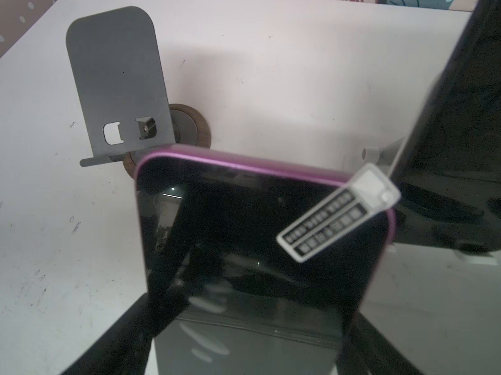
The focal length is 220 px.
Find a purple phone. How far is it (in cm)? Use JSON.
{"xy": [220, 334], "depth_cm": 8.3}
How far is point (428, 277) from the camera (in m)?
0.157
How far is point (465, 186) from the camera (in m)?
0.099
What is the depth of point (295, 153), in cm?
20.9
